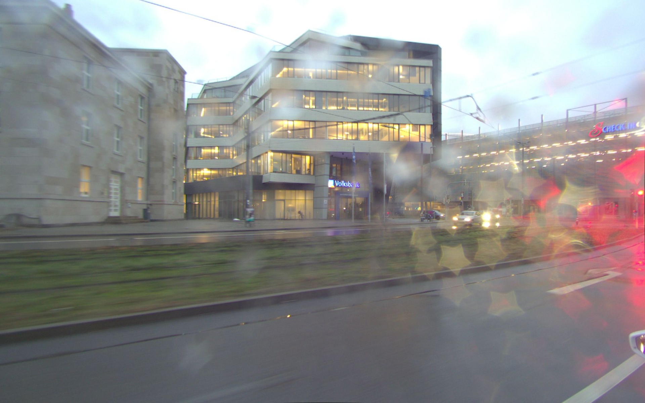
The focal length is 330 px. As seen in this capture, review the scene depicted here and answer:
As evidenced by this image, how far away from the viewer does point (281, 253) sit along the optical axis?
1014 centimetres

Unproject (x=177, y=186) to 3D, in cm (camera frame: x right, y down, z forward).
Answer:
(-1528, -174, 3422)

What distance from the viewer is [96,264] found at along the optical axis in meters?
7.60

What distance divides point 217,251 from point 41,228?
41.4 feet

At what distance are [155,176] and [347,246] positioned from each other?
25600mm

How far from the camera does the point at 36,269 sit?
706 centimetres

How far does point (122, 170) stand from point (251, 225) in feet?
44.5

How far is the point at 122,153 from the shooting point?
26779mm

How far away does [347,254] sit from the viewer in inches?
387

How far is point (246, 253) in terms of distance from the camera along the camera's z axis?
32.7 ft

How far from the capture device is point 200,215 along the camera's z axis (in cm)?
4497

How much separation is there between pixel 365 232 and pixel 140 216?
19382 mm

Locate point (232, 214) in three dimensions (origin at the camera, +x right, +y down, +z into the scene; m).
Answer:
(-12.43, 1.39, 44.34)

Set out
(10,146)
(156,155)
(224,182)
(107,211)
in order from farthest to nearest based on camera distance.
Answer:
1. (224,182)
2. (156,155)
3. (107,211)
4. (10,146)

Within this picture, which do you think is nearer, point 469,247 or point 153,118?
point 469,247

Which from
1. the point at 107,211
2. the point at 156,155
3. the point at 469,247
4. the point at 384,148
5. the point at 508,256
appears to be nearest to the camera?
the point at 508,256

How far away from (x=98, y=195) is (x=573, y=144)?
94694 mm

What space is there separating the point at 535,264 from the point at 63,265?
11.5 metres

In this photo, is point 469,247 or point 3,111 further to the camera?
point 3,111

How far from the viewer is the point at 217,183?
46.8 metres

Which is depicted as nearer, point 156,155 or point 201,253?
point 201,253

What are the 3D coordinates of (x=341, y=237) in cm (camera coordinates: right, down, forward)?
(72, 147, 1488)

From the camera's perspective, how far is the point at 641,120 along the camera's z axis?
69829mm
